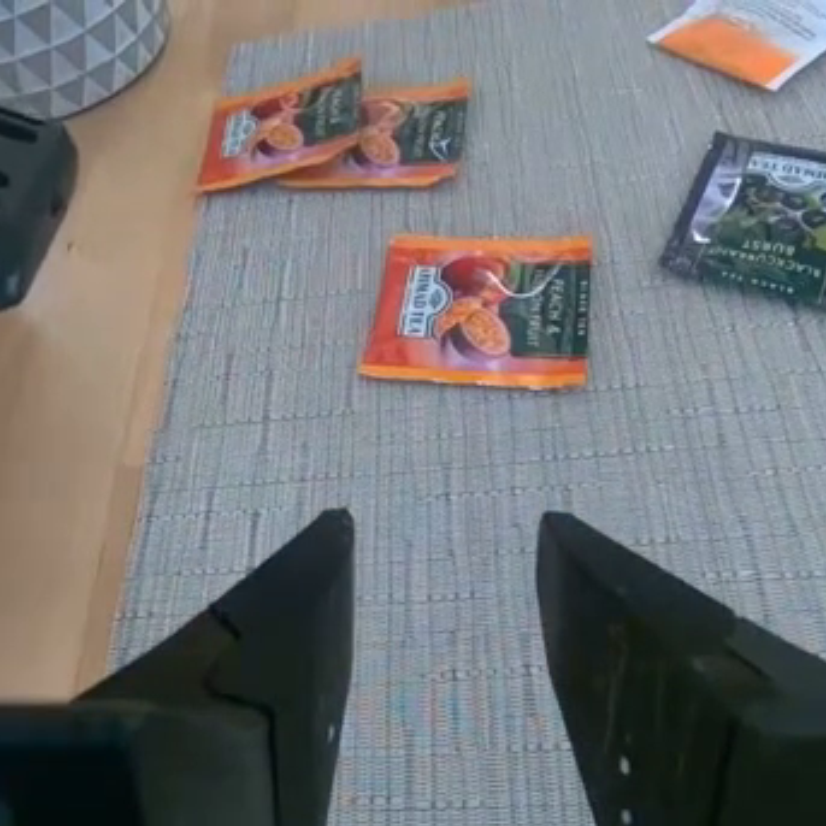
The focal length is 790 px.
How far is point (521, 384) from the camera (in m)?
0.26
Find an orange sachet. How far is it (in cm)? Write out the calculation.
Location: (282, 128)
Endpoints: (204, 154), (360, 103)
Size in the image = √((360 - 204)² + (154 - 103)²) = 164 px
True size ≈ 7.4 cm
Distance from the camera = focal length × true size / size in the image = 790 × 7.4 / 164 = 35.6 cm
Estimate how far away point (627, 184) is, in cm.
30.3
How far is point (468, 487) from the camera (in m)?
0.24
